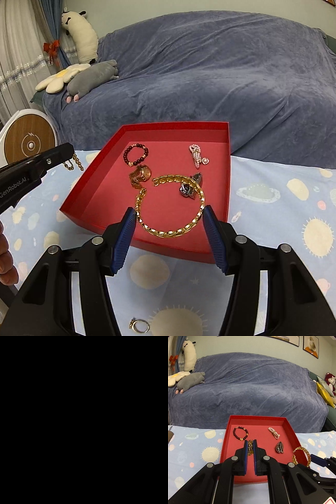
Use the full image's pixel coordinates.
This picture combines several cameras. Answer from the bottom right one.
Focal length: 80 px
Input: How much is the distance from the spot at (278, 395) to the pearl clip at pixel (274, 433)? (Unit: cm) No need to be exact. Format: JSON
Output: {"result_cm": 52}
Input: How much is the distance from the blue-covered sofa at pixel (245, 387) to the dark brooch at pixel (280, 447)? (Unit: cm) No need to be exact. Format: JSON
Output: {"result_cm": 66}
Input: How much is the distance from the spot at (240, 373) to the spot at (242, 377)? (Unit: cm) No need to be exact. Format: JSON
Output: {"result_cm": 8}
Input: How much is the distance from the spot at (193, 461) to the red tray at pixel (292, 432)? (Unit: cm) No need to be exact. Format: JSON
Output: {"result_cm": 36}
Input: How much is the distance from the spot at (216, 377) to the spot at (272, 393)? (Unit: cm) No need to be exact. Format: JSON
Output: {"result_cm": 77}
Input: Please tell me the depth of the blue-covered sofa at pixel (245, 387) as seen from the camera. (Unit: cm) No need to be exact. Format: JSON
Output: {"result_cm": 75}
